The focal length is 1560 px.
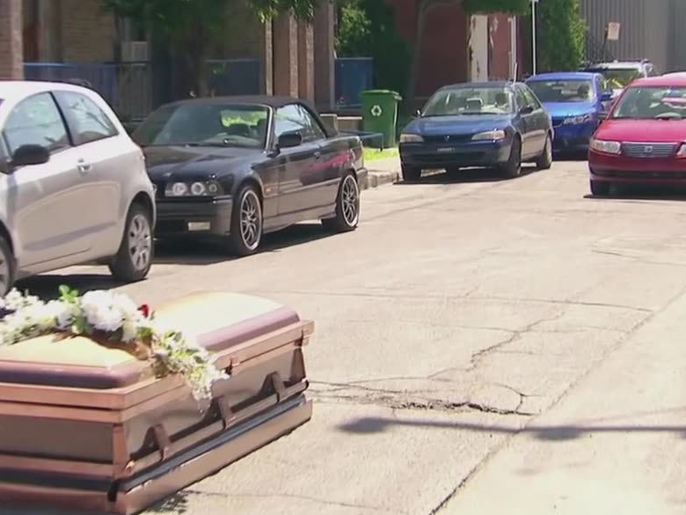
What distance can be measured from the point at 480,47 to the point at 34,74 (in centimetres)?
2281

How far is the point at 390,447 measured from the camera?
765cm

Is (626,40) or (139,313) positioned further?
(626,40)

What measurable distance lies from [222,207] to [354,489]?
25.4 ft

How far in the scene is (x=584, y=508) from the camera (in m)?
6.60

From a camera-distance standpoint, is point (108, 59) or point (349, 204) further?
point (108, 59)

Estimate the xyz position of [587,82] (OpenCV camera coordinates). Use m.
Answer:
(4.65, -3.32, 29.68)

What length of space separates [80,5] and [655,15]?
124ft

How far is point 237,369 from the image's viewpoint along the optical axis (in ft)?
23.7

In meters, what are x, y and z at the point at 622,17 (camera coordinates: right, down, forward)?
(10.33, -8.88, 57.88)

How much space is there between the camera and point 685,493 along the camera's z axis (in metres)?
6.81

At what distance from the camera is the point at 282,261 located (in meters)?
14.5

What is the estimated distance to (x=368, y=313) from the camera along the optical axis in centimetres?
1137

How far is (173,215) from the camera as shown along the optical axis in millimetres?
14456

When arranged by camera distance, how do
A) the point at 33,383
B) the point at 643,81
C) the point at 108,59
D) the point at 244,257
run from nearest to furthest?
1. the point at 33,383
2. the point at 244,257
3. the point at 643,81
4. the point at 108,59

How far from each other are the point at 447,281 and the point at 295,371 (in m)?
5.38

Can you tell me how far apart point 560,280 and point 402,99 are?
87.5 feet

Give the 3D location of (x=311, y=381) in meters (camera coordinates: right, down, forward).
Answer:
(-0.18, 0.72, 9.05)

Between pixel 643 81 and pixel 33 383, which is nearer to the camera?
pixel 33 383

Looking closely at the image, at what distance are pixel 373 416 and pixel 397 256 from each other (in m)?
6.66

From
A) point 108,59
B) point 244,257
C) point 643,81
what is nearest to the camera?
point 244,257

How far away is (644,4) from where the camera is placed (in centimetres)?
5923

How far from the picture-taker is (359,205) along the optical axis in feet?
60.2
